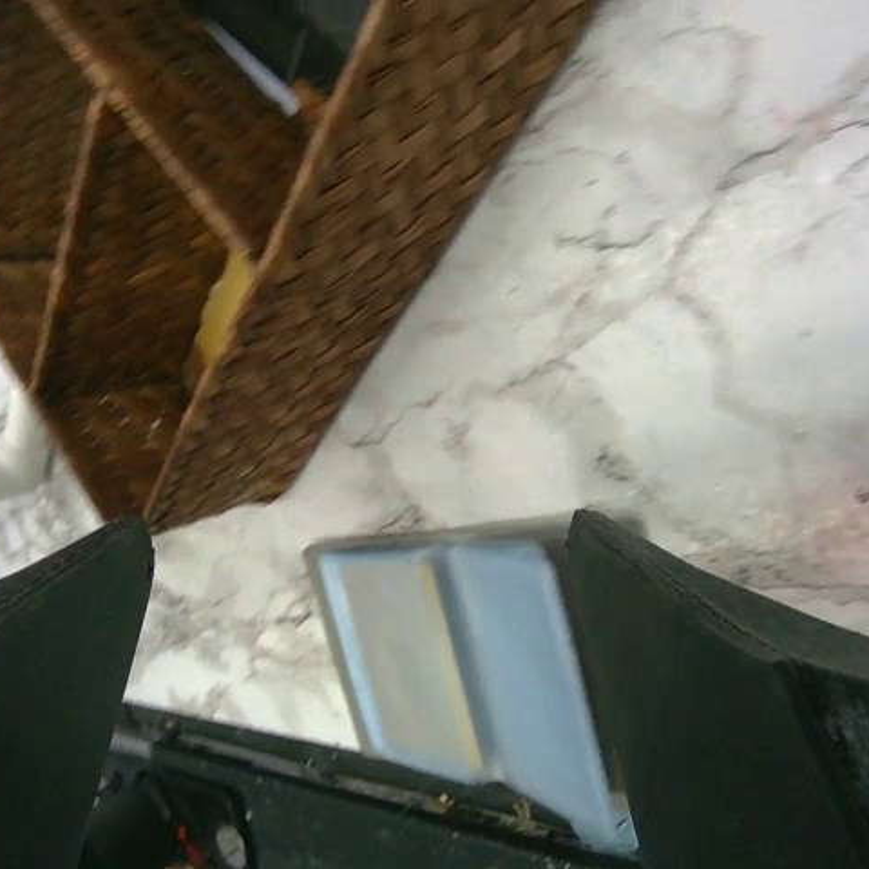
<question>Measure how far the woven tray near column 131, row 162 is from the gripper's fingertips. Reply in plain English.</question>
<answer>It measures 0.182 m.</answer>
